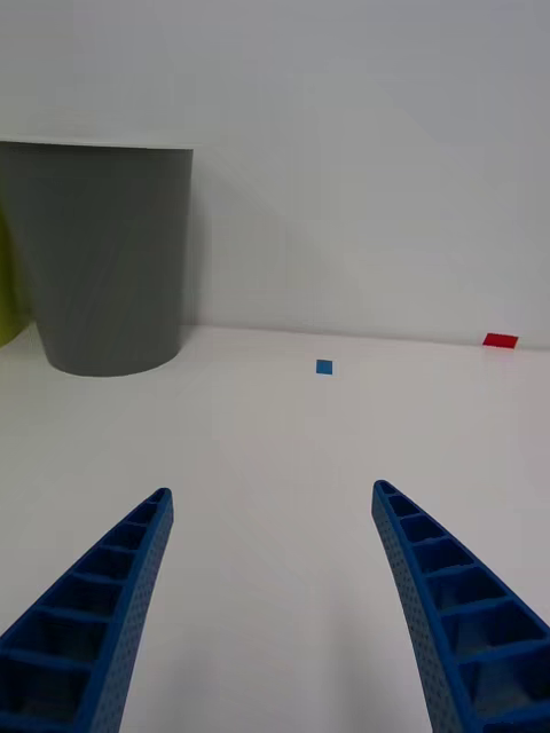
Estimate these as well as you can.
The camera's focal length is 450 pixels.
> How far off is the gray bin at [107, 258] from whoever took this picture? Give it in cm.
~42.3 centimeters.
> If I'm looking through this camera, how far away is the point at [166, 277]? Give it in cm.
~47.5 centimeters.
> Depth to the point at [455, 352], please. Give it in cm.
~61.3 centimeters.
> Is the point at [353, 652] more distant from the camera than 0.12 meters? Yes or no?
Yes.
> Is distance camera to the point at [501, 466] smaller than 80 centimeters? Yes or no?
Yes.
